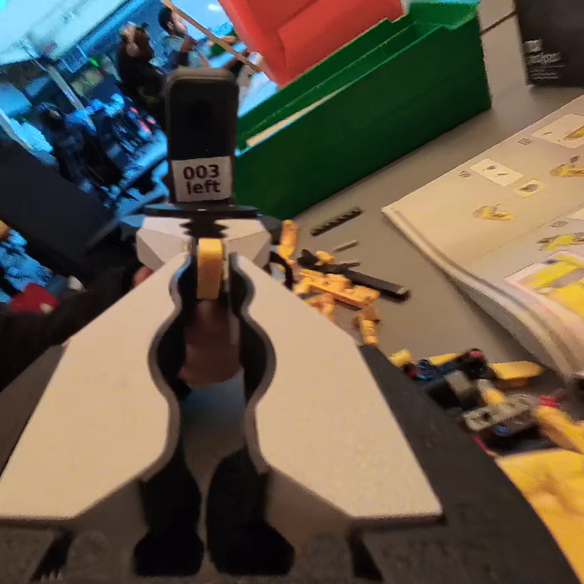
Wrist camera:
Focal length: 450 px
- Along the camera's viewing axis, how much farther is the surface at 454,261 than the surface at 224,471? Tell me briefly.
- Roughly 66 millimeters.
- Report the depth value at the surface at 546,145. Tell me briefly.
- About 407 millimeters.
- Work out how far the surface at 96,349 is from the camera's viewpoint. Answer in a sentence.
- Its depth is about 89 millimeters.
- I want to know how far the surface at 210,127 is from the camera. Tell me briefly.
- Looks like 281 millimeters.
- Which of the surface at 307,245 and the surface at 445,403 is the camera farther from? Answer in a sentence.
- That's the surface at 307,245.
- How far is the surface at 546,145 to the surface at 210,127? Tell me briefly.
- Straight line: 281 millimeters.
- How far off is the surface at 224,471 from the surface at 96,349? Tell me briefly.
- 218 millimeters or so.
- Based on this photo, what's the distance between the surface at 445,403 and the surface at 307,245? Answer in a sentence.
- I get 272 millimeters.
